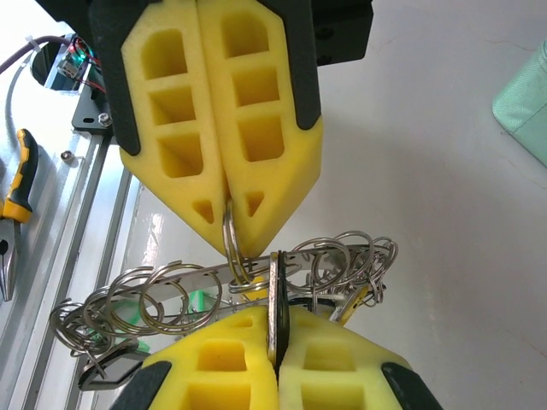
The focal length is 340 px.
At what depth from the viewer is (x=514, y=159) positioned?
347 millimetres

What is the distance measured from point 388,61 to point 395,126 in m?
0.099

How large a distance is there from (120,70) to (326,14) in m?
0.071

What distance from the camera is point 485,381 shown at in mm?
256

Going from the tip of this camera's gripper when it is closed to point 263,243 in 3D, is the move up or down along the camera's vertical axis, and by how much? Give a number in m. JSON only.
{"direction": "up", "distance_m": 0.023}

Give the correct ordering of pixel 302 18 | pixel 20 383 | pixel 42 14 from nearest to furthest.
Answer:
pixel 302 18
pixel 20 383
pixel 42 14

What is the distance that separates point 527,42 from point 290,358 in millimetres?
541

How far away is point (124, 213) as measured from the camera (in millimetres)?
301

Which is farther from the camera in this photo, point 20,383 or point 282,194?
point 20,383

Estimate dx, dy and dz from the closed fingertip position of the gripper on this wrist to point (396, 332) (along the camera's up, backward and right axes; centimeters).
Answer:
(-6.9, -17.4, 9.8)

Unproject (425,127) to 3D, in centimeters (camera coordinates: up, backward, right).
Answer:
(8.3, -35.9, 16.5)

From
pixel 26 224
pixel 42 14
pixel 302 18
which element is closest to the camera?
pixel 302 18

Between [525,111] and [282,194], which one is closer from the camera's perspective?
[282,194]

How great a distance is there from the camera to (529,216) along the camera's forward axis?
1.046 ft

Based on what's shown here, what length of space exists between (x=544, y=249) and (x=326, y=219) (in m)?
0.202

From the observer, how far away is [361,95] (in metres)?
0.375

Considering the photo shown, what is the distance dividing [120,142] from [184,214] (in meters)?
0.024

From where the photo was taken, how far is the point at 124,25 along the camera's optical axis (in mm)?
80

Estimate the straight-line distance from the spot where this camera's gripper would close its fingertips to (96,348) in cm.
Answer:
6.6

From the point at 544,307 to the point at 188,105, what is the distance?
1.113 ft

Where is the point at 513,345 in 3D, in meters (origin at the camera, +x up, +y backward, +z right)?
(-0.113, -0.268, 0.194)

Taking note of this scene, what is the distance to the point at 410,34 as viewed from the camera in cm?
42.2

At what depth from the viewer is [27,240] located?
0.284 m

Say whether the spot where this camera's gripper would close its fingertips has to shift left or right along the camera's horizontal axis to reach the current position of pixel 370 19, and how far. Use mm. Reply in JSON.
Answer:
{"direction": "right", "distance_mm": 33}

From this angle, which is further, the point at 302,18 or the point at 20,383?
the point at 20,383

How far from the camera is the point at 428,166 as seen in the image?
338mm

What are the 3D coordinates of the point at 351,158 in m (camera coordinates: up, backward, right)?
(0.047, -0.337, 0.080)
